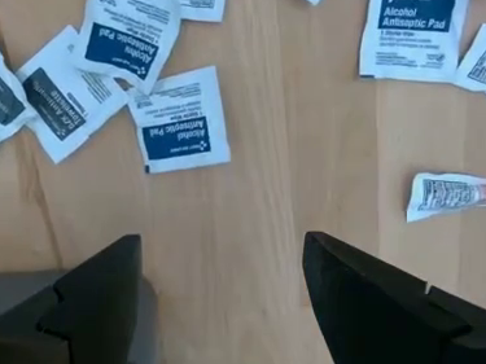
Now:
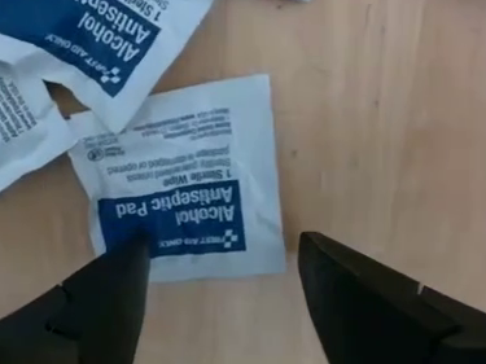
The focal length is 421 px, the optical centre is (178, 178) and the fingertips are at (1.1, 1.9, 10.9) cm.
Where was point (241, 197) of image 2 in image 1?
[207, 125]
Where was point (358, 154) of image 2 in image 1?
[261, 89]
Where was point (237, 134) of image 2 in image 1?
[203, 94]
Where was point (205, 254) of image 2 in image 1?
[192, 154]
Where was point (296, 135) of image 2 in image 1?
[228, 85]
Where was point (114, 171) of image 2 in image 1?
[148, 113]
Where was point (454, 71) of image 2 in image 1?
[299, 42]
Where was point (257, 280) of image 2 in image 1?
[218, 165]
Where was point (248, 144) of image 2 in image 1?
[209, 99]
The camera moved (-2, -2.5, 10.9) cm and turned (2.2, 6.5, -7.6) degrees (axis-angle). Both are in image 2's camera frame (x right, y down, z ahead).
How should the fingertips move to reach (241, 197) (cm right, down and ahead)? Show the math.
In image 1: (207, 125)
Lens distortion: small
Without the rotation = (207, 125) rotated by (-2.2, -6.5, 7.6) degrees = (165, 143)
Disparity in x = 165 − 241 = -76 px
Pixels from centre = 165 − 178 = -13 px
Depth = (focal length × move right − pixels from centre × move ahead) ÷ disparity = (421 × (-2) − (-13) × 10.9) ÷ (-76) = (-842 − (-141.7)) ÷ (-76) = -700.3 ÷ (-76) = 9.2 cm
Right of the camera = (x − centre x) × depth ÷ focal length = (241 − 178) × 9.2 ÷ 421 = 1.4 cm
Down from the camera = (y − centre y) × depth ÷ focal length = (197 − 178) × 9.2 ÷ 421 = 0.4 cm
Offset = (right, down, depth) − fingertips = (1.4, 0.4, 9.2) − (1.1, 1.9, 10.9) = (0.3, -1.5, -1.7) cm
Between the fingers? no
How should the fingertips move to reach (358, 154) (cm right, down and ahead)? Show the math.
In image 1: (261, 89)
Lens distortion: small
Without the rotation = (261, 89) rotated by (-2.2, -6.5, 7.6) degrees = (222, 115)
Disparity in x = 222 − 358 = -136 px
Pixels from centre = 222 − 178 = 44 px
Depth = (focal length × move right − pixels from centre × move ahead) ÷ disparity = (421 × (-2) − 44 × 10.9) ÷ (-136) = (-842 − 479.6) ÷ (-136) = -1321.6 ÷ (-136) = 9.7 cm
Right of the camera = (x − centre x) × depth ÷ focal length = (358 − 178) × 9.7 ÷ 421 = 4.1 cm
Down from the camera = (y − centre y) × depth ÷ focal length = (154 − 178) × 9.7 ÷ 421 = -0.6 cm
Offset = (right, down, depth) − fingertips = (4.1, -0.6, 9.7) − (1.1, 1.9, 10.9) = (3.0, -2.5, -1.2) cm
Between the fingers? no
